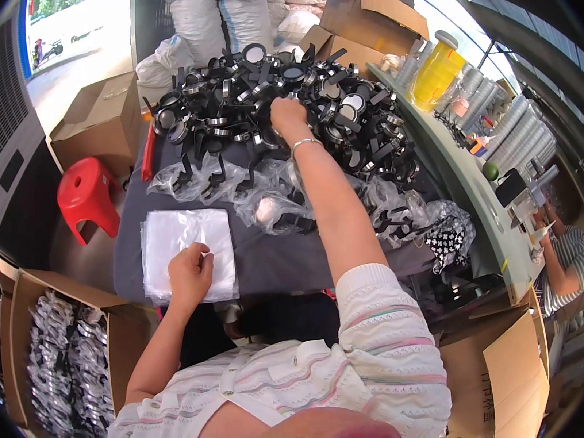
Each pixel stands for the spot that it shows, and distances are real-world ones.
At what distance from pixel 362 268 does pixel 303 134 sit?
269mm

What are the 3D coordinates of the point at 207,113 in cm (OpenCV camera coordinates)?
(-22.3, -27.7, 51.7)

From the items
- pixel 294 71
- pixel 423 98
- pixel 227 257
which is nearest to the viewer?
pixel 227 257

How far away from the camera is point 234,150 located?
59.3 centimetres

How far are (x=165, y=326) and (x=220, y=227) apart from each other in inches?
8.98

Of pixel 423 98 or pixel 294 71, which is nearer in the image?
pixel 294 71

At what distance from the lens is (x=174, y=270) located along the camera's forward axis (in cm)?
34.1

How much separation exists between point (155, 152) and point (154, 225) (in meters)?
0.242

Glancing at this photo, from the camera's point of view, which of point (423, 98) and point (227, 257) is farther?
point (423, 98)

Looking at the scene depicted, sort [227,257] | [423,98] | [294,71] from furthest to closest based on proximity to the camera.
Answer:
[423,98] → [294,71] → [227,257]

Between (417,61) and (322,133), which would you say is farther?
(417,61)

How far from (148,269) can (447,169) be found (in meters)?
0.860

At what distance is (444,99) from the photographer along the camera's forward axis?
63.7cm

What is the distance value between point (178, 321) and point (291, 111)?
442 millimetres

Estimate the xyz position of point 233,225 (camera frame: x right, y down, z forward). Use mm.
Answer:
(-124, 14, 467)

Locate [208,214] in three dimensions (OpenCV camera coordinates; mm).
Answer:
(-176, -9, 452)

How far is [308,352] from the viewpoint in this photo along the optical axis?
228 millimetres

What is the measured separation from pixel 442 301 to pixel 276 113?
1083mm

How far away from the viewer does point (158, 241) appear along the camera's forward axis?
38.4cm

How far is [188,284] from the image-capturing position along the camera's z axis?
0.324m

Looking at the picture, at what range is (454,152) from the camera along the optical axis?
58.0cm

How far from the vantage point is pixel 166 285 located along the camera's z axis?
360 millimetres

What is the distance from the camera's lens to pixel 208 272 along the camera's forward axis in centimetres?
36.5
